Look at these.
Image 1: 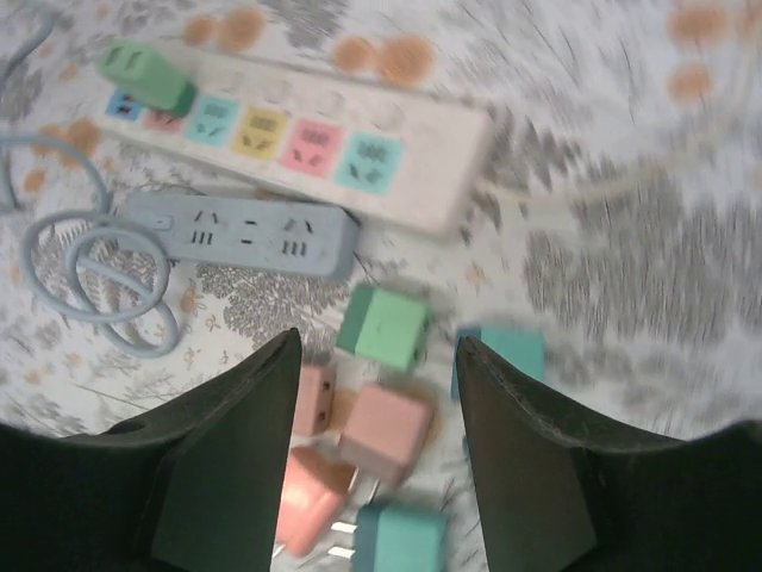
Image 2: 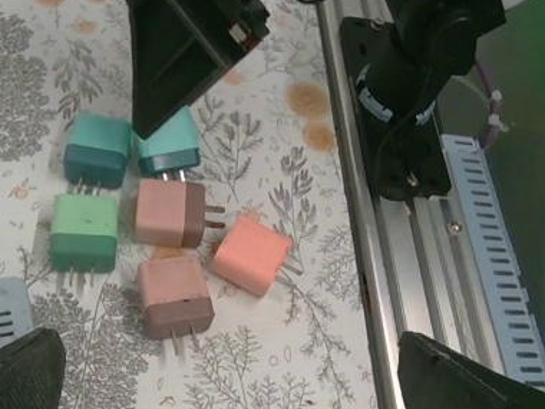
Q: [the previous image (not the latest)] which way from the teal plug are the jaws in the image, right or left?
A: right
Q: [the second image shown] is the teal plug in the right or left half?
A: left
